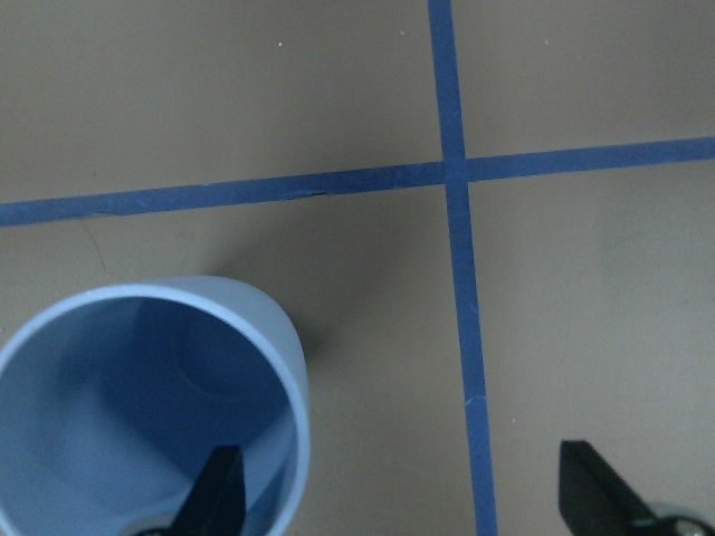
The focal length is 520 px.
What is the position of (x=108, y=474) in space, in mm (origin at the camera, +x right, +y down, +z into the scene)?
(-78, 64, 158)

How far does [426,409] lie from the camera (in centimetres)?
23.1

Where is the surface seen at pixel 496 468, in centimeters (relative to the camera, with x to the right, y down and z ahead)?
(6.0, 9.3, 23.4)

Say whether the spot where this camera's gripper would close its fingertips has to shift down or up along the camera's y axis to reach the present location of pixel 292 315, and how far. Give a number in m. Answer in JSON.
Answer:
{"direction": "up", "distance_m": 0.038}

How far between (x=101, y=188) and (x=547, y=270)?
19.5cm

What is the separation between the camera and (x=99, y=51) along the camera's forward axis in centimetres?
21.2

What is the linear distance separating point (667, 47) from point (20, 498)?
28.0 centimetres

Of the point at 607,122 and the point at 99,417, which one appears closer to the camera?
the point at 99,417

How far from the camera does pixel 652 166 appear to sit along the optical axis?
22.6 centimetres

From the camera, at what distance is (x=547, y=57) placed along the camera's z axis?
220 mm

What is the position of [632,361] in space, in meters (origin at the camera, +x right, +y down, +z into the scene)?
(0.121, 0.044, 0.233)

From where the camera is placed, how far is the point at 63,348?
147 millimetres

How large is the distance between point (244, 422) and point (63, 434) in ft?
0.240

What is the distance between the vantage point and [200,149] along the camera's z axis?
0.217m

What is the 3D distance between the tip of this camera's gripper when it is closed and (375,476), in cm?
8.1

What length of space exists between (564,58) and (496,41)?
1.19 inches

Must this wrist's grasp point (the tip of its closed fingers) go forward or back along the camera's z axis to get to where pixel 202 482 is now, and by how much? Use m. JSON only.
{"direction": "back", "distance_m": 0.036}

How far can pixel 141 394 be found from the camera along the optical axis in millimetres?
196

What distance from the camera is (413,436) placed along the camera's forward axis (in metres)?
0.231

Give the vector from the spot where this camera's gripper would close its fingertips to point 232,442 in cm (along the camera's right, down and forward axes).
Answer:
(-6.1, 0.9, 3.9)

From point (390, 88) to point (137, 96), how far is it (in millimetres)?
105

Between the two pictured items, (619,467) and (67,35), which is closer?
(67,35)

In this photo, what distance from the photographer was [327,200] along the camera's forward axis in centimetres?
22.1

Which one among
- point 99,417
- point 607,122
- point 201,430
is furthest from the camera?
point 607,122

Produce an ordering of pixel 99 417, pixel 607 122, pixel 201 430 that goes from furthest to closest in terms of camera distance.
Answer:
pixel 607 122, pixel 201 430, pixel 99 417

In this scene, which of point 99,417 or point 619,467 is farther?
point 619,467

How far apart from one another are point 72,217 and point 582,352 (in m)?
0.229
